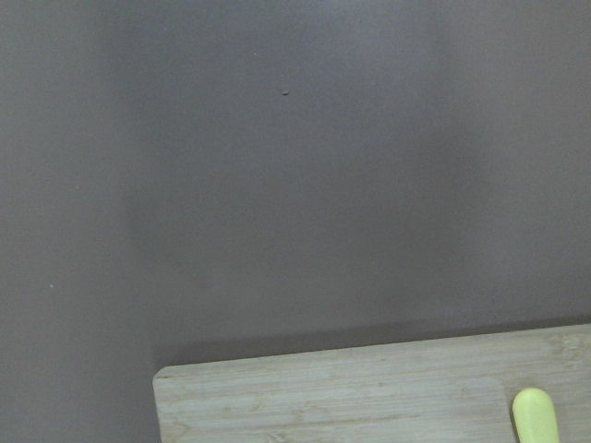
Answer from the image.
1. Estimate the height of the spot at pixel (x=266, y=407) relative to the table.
Approx. 1.6 cm.
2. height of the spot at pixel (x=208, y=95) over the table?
Approx. 0.0 cm.
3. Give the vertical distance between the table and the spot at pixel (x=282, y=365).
Approx. 1.5 cm.
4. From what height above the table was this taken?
Approx. 27.1 cm.
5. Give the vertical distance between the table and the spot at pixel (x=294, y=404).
Approx. 1.6 cm.
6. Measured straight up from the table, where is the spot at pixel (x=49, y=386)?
Approx. 0.0 cm.
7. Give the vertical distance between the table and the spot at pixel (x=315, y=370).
Approx. 1.6 cm.
